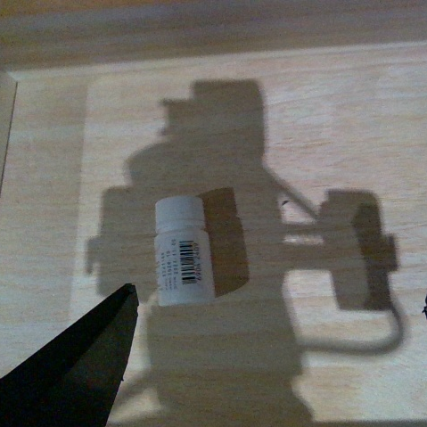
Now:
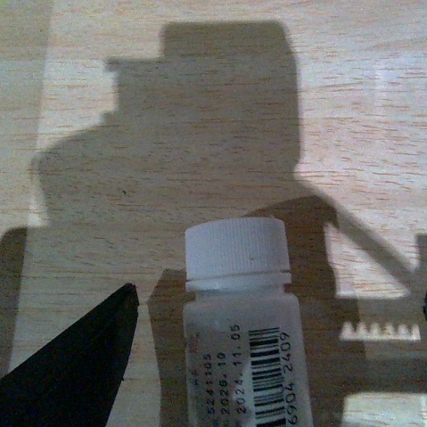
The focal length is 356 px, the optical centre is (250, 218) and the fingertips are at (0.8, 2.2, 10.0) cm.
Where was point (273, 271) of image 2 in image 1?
[191, 219]
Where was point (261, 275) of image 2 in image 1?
[186, 220]
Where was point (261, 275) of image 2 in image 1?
[186, 220]
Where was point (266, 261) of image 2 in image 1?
[188, 214]
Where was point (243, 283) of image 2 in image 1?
[178, 224]
